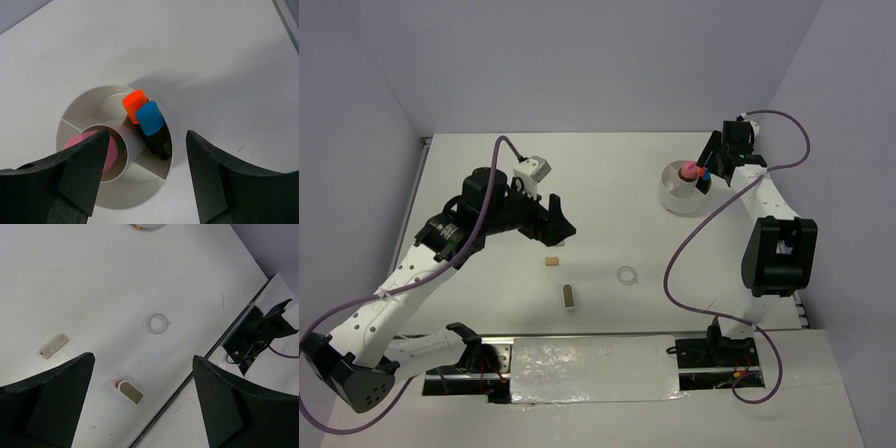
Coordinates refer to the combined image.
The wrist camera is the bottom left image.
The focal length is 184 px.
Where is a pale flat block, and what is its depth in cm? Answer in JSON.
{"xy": [53, 346], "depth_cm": 36.0}
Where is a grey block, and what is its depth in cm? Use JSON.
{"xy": [130, 392], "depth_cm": 37.0}
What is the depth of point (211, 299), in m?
0.532
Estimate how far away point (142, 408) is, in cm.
41.1
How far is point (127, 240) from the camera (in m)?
0.461
